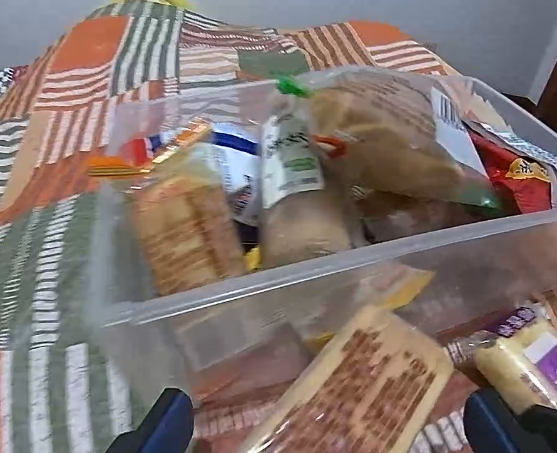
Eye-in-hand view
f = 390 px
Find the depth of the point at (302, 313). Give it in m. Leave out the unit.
0.119
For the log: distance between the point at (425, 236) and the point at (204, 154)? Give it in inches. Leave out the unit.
3.4
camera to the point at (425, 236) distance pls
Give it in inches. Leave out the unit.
4.6
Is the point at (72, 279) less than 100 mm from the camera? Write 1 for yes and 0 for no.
0
